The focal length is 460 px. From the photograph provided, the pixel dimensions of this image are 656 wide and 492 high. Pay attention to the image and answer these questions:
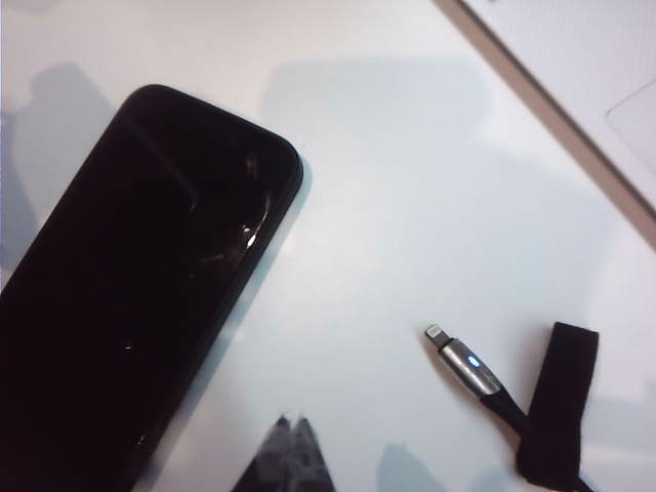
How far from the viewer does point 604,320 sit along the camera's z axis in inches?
5.72

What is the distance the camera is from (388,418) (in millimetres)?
151

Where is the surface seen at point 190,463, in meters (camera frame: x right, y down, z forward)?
(-0.049, 0.075, 0.160)

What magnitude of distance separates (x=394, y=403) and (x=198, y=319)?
72 mm

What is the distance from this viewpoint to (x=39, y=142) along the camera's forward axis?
0.201 m

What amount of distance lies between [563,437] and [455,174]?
8.8cm

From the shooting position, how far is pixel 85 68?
0.673ft

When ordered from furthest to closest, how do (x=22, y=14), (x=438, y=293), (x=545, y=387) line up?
1. (x=22, y=14)
2. (x=438, y=293)
3. (x=545, y=387)

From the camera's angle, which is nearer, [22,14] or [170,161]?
[170,161]

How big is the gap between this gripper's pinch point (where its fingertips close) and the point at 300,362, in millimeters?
65

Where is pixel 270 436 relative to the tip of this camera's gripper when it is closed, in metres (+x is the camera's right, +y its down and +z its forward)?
(-0.013, 0.027, 0.061)

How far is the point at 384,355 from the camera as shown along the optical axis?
6.13 inches

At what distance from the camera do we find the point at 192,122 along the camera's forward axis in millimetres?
178

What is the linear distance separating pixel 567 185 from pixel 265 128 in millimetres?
111

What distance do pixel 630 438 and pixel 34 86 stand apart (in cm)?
26.5

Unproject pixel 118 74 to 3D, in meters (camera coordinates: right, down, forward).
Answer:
(-0.093, -0.073, 0.201)

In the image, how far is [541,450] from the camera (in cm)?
13.3

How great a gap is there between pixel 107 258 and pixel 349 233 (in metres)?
0.089

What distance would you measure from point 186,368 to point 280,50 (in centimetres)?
12.7

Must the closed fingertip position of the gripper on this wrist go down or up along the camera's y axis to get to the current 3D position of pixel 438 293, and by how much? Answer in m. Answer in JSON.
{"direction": "up", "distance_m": 0.021}

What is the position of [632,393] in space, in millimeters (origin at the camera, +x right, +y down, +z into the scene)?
(89, 44, 139)

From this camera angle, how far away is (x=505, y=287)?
0.153 m

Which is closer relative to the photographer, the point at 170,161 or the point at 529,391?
the point at 529,391

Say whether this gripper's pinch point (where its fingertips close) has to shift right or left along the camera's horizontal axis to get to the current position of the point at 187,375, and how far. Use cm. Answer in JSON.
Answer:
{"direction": "left", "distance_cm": 4.1}

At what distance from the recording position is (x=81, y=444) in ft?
0.519

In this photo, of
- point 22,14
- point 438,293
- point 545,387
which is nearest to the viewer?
point 545,387
